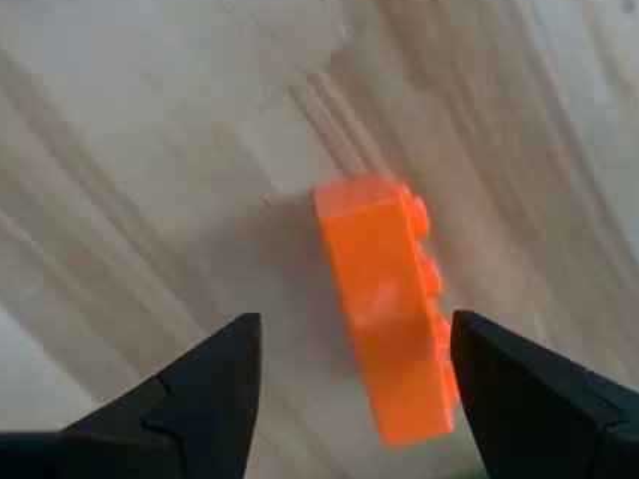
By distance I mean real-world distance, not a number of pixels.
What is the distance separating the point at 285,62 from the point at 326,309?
0.070 m

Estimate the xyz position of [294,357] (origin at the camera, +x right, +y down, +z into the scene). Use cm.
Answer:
(-0.8, 3.6, 14.9)

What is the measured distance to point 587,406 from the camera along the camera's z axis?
0.208ft

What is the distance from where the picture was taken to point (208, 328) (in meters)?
0.144

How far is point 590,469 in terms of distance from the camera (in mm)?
60

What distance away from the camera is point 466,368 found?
0.312 ft

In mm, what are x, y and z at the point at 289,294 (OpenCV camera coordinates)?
(-9, 16, 142)

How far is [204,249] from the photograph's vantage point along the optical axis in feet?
0.448

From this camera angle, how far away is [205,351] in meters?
0.084

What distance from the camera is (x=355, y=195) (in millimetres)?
116

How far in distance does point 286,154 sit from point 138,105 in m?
0.040

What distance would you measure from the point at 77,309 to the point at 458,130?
0.391ft

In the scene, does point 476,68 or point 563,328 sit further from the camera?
point 563,328

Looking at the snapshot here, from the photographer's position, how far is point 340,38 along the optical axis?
4.80 inches

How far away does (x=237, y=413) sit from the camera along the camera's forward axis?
0.083 meters

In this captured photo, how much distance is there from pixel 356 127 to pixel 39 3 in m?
0.083

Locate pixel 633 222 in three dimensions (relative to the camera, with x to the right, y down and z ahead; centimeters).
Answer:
(9.2, -0.5, 14.1)

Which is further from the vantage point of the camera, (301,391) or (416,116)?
(301,391)

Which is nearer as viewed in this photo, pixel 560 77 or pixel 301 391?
pixel 560 77

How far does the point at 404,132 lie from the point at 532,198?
4.2cm

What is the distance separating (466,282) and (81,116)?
4.55 inches
